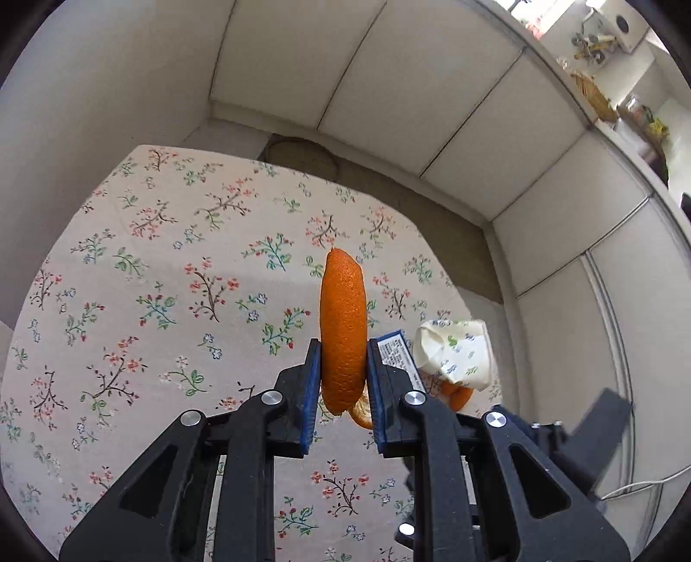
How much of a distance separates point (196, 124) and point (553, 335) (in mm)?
1331

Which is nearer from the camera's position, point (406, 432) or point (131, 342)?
point (406, 432)

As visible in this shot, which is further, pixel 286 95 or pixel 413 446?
pixel 286 95

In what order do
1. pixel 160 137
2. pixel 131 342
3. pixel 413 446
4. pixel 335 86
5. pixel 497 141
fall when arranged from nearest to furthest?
1. pixel 413 446
2. pixel 131 342
3. pixel 160 137
4. pixel 335 86
5. pixel 497 141

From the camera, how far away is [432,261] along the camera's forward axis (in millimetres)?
378

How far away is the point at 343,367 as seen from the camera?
0.113 metres

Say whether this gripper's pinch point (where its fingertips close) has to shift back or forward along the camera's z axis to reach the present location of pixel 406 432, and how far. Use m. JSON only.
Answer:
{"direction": "back", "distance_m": 0.064}

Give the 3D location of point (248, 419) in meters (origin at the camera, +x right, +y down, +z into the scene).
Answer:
(-0.028, 0.039, 0.066)

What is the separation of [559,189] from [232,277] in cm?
104.0

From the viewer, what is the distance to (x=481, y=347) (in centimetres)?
25.5

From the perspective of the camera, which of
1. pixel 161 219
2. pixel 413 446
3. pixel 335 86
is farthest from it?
pixel 335 86

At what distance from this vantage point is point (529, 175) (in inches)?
31.10

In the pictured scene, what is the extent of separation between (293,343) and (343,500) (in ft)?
0.518

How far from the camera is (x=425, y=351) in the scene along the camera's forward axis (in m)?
0.265

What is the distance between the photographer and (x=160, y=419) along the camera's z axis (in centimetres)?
15.3

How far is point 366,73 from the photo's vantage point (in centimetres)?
59.0

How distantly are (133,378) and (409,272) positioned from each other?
0.337 metres

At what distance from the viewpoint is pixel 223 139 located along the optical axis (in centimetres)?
71.0

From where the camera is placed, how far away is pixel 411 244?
0.378m

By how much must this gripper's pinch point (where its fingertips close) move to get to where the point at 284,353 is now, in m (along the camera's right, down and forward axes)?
(-0.054, 0.029, 0.100)

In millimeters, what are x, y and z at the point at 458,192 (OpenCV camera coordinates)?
(437, -351, 930)

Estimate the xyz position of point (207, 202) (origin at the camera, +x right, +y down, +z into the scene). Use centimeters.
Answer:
(-15.3, -8.9, 25.8)

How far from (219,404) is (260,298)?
0.103 metres

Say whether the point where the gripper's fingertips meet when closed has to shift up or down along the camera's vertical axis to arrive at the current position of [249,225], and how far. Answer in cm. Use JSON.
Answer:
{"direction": "up", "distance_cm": 9.6}

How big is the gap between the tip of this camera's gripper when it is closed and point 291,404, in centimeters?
5.6

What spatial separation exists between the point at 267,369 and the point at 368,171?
2.813ft

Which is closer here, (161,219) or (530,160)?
(161,219)
